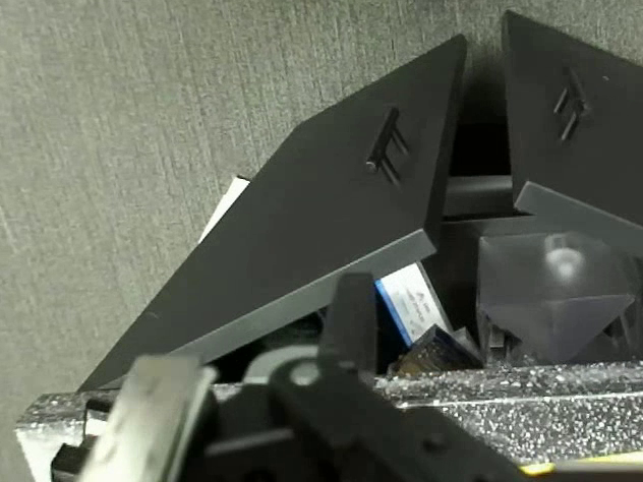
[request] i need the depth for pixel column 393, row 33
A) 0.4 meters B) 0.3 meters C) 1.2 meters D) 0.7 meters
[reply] C
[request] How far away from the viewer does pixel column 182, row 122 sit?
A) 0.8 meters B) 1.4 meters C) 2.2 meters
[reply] B
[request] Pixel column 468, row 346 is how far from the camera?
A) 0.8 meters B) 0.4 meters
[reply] A
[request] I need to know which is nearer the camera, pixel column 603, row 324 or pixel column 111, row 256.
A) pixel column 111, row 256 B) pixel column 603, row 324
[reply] B
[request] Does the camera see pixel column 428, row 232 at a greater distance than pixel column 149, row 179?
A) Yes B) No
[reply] B
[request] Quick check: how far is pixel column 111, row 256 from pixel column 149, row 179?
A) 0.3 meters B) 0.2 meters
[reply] B
